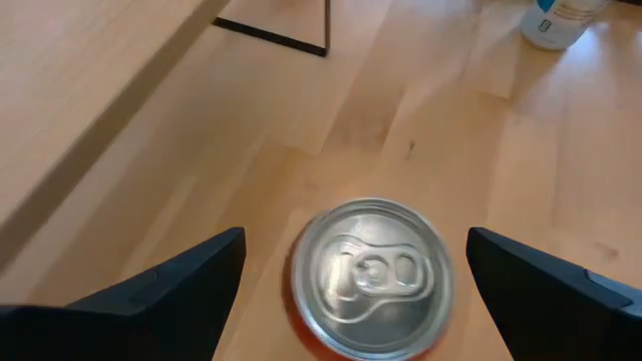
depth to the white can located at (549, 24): 306 mm.
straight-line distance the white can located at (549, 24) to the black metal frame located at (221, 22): 328 mm.
